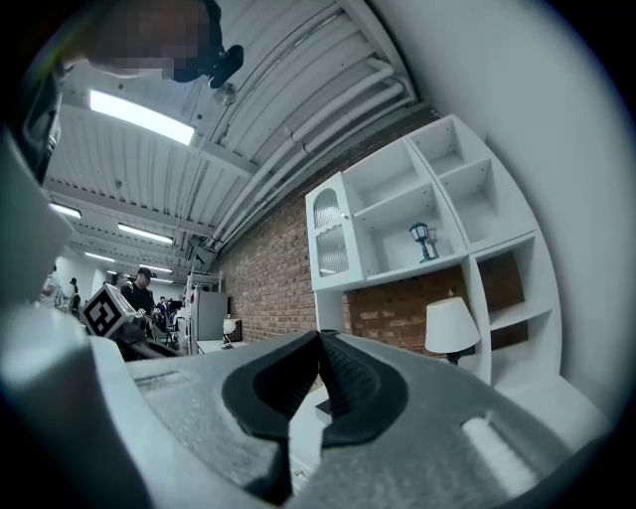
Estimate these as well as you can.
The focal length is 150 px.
The spot at [306, 300] sits 125.1 centimeters from the camera.
The 3D distance between the spot at [352, 219] and the spot at [263, 136] comes to 156.3 centimeters.
Checking the spot at [263, 136] against the spot at [406, 215], the one with less depth is the spot at [406, 215].
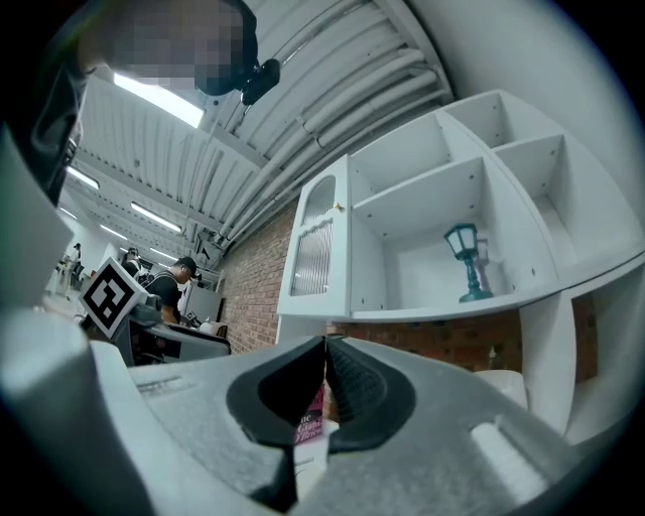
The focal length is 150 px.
The spot at [284, 152] sits 116.2 centimeters from the camera.
The 3D distance between the spot at [271, 213] and the spot at [370, 183] comes to 156.5 centimeters.
Checking the spot at [372, 316] against the spot at [253, 203], the one with less depth is the spot at [372, 316].
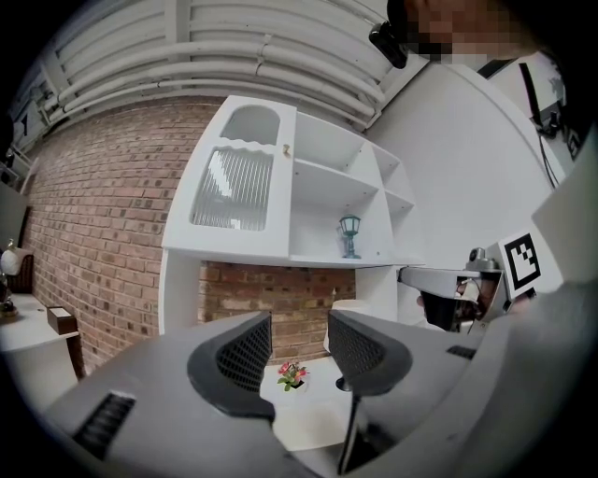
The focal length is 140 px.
The spot at [384, 243] sits 51.5 centimeters from the camera.
The 3D distance between the spot at [384, 243] and the spot at [217, 150] comes to 66.8 centimeters.
Checking the spot at [347, 297] against the spot at [385, 193], the one with less depth is the spot at [385, 193].
